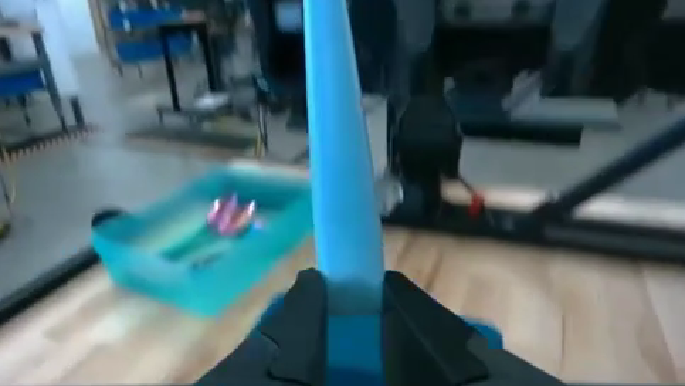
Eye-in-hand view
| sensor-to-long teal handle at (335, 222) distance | 0.10 metres |
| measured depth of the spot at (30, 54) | 4.30 metres |
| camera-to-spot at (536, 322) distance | 0.45 metres |
